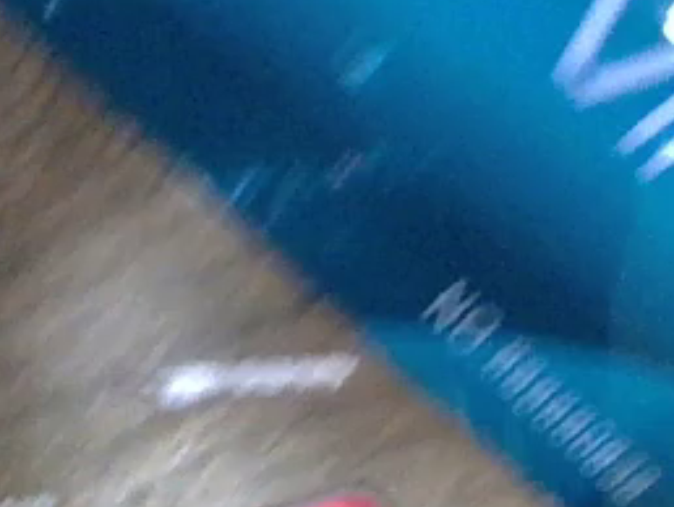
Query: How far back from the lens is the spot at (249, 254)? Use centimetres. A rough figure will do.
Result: Depth: 8 centimetres.
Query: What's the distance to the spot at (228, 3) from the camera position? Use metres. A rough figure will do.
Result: I'd estimate 0.07 metres.
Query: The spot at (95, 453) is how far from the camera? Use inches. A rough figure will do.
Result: Its depth is about 3 inches.
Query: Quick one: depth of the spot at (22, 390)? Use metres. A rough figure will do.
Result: Somewhere near 0.08 metres.
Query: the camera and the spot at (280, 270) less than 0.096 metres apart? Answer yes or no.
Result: Yes
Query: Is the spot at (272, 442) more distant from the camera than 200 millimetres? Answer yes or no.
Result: No
